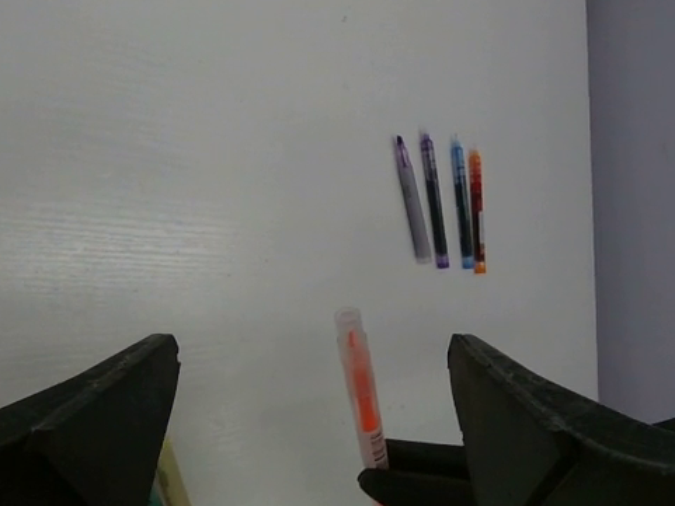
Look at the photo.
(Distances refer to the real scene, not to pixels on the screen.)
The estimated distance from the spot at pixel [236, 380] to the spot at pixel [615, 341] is 23.5 inches.
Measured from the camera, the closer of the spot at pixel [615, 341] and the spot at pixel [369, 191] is the spot at pixel [369, 191].
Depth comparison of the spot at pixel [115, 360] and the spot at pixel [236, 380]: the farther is the spot at pixel [236, 380].
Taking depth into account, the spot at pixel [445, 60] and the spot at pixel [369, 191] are 6.5 inches apart.
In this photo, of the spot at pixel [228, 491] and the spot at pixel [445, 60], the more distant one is the spot at pixel [445, 60].
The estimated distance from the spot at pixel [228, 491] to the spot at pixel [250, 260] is 5.5 inches.
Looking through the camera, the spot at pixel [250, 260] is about 13.3 inches away.
